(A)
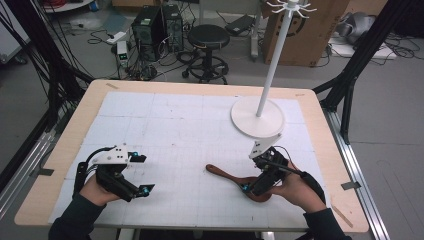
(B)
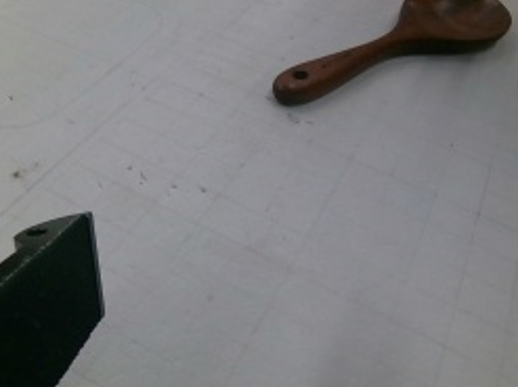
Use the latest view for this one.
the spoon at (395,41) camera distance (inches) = 11.9
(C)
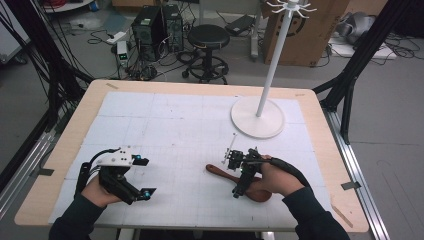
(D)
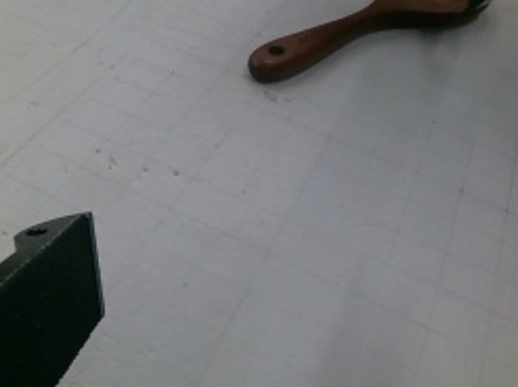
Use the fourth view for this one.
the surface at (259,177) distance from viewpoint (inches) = 8.6
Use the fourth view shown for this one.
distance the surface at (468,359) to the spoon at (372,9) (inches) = 8.7
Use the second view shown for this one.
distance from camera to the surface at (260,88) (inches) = 11.0
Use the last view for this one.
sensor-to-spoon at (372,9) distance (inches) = 11.6
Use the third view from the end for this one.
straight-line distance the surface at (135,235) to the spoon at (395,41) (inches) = 8.4
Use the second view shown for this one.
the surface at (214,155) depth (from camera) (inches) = 9.5
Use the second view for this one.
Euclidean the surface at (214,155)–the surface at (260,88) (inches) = 2.5
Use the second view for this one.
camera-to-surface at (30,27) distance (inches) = 11.8
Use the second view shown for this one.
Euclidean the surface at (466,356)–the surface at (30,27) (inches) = 12.3
